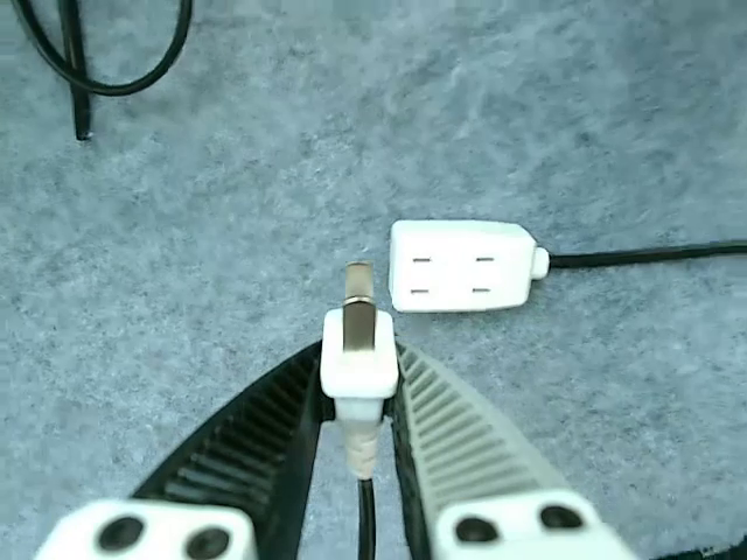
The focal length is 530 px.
max dimension of the white outlet block: 5.8 centimeters
breadth of the white outlet block: 3.2 centimeters
the white outlet block depth: 17.9 centimeters
Euclidean the white outlet block at column 461, row 266–the white two-prong plug at column 360, row 361: 7.4 centimeters
